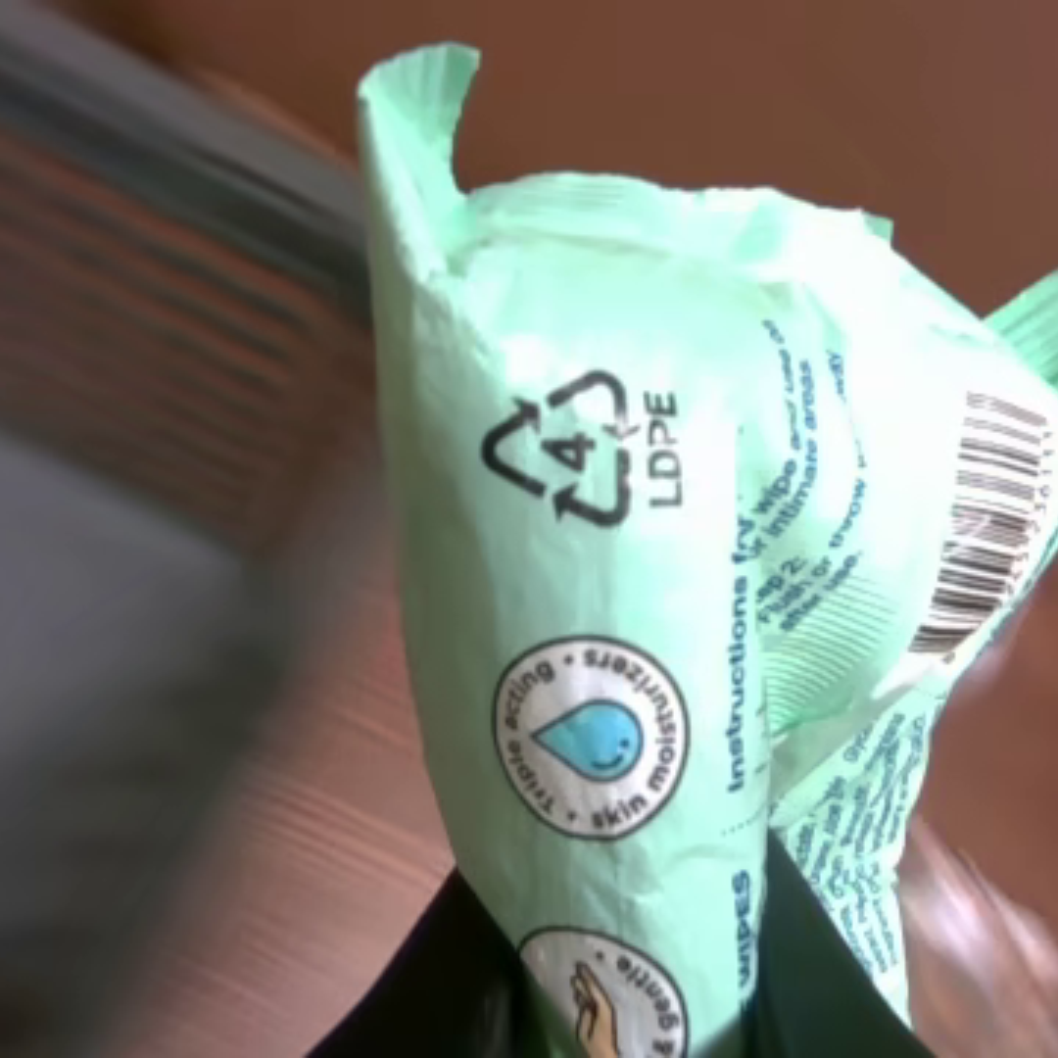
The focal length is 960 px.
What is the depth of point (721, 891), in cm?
6.4
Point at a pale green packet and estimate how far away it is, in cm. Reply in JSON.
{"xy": [680, 371], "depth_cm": 6.3}
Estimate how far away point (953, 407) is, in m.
0.090
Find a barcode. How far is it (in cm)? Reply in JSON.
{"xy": [1006, 451], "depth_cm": 9.5}
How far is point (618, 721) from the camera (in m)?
0.060
